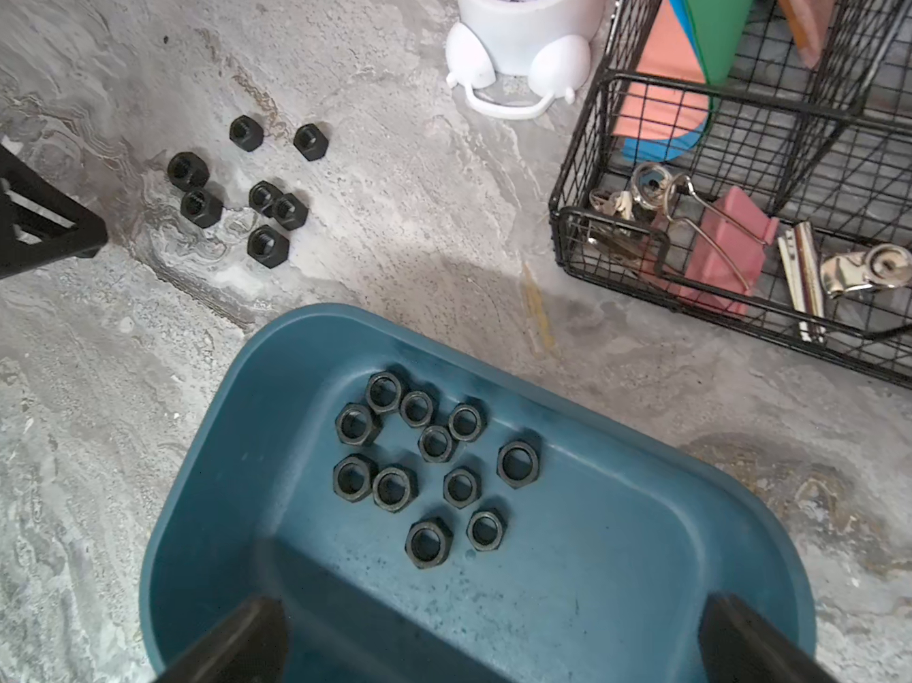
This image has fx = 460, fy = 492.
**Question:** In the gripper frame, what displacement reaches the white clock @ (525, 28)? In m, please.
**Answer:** 0.012 metres right, then 0.127 metres up, then 0.233 metres forward

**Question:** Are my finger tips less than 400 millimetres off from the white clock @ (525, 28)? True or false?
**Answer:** True

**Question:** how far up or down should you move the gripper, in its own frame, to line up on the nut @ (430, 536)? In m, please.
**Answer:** 0.092 metres down

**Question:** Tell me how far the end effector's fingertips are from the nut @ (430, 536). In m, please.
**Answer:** About 0.147 metres

